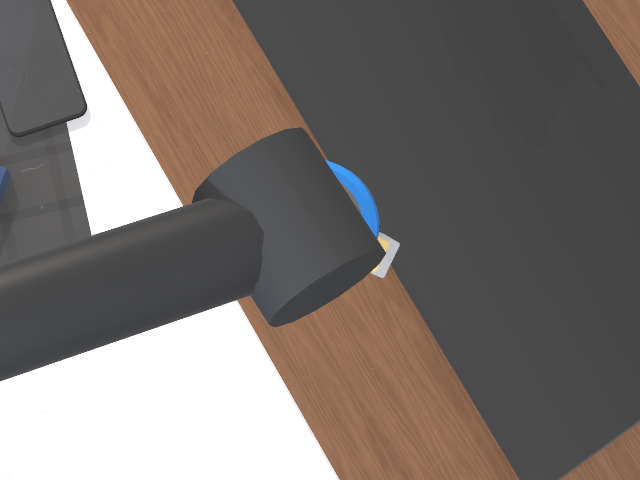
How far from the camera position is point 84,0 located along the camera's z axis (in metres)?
2.166

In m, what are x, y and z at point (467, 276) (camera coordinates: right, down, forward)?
(0.158, 0.039, 1.700)

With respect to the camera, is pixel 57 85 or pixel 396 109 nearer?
pixel 57 85

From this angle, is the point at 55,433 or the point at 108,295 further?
the point at 55,433

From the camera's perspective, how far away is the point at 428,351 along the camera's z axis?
2.046 meters

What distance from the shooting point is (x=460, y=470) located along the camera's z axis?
6.583 feet

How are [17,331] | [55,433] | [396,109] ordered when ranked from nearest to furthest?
[17,331]
[55,433]
[396,109]

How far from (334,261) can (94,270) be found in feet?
0.401

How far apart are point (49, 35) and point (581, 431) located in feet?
2.118

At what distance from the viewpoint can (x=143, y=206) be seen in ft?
4.583

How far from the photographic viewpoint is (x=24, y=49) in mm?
1424

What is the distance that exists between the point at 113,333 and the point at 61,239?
593 mm

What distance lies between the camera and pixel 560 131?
46.37 inches

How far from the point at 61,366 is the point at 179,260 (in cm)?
57.8

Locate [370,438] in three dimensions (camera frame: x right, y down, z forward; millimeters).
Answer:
(64, 252, 2015)

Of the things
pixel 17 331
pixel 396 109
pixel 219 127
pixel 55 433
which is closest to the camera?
pixel 17 331

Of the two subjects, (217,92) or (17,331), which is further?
(217,92)

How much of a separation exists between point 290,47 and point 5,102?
0.612 metres

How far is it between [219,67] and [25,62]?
73.8cm

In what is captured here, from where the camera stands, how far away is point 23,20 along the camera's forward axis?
143.1cm

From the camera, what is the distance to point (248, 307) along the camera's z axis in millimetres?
2057

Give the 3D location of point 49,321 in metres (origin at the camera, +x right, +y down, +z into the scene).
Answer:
(-0.134, 0.040, 0.788)

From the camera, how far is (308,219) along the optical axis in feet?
2.697
